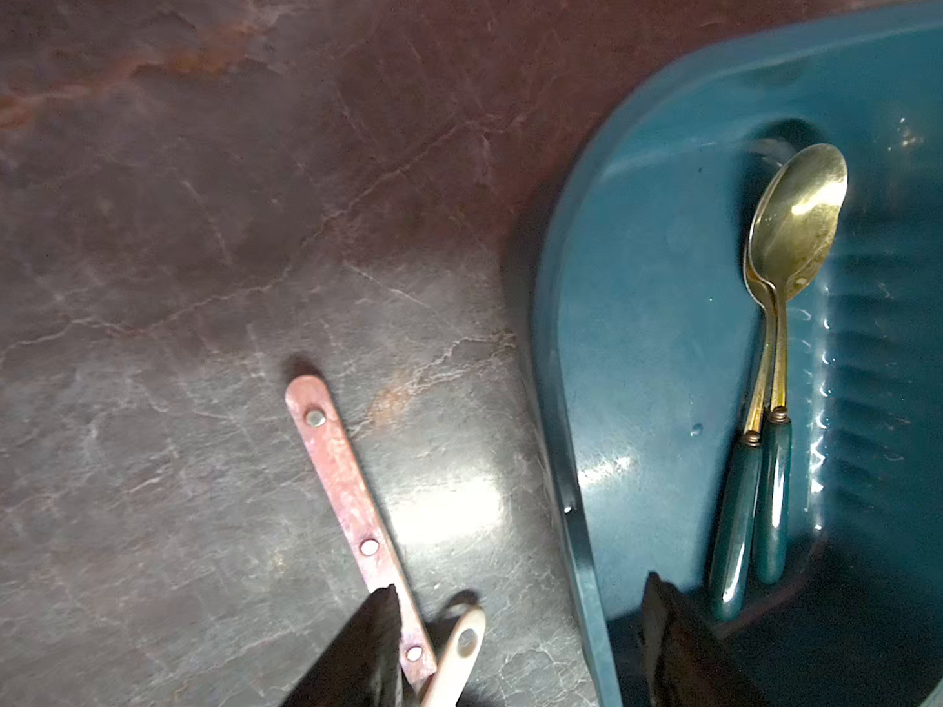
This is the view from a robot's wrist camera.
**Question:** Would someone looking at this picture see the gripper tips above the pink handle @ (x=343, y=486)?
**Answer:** no

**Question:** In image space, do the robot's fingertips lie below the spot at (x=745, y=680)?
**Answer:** no

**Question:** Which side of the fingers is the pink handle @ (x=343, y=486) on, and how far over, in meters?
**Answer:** left: 0.057 m

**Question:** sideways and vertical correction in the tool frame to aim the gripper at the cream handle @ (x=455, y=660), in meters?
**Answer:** left: 0.026 m, then down: 0.082 m

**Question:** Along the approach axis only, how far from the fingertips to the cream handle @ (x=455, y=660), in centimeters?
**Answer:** around 3.7 cm

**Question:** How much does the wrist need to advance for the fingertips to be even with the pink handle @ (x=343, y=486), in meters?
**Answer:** around 0.044 m

